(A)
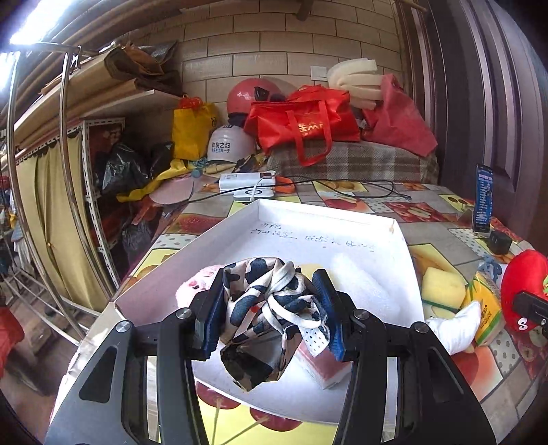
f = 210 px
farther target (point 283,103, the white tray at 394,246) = point 283,103
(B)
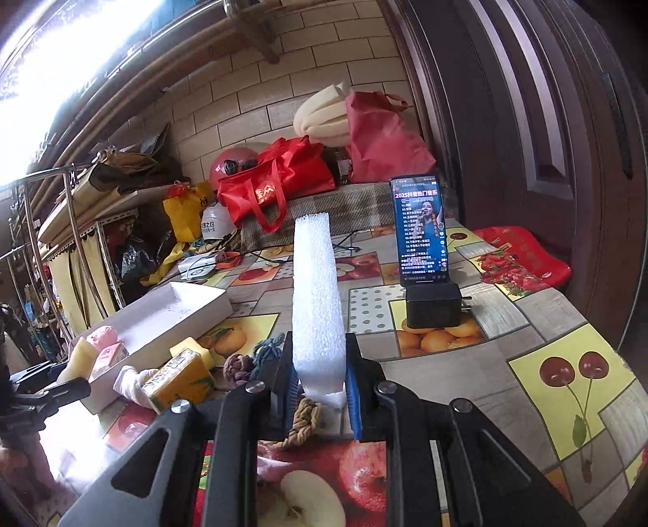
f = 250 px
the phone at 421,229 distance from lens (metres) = 0.329
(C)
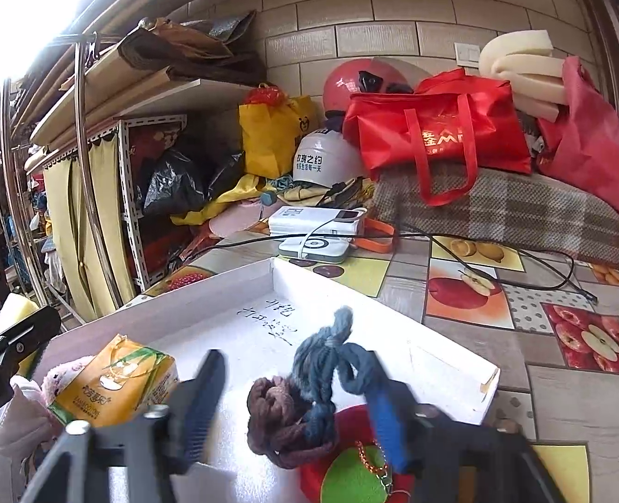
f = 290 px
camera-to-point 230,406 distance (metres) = 0.172
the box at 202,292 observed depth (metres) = 0.261
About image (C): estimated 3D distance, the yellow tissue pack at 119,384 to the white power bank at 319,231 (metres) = 0.349
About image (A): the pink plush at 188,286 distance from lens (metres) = 0.172
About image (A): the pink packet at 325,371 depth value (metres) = 0.111
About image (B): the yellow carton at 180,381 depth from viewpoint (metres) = 0.195
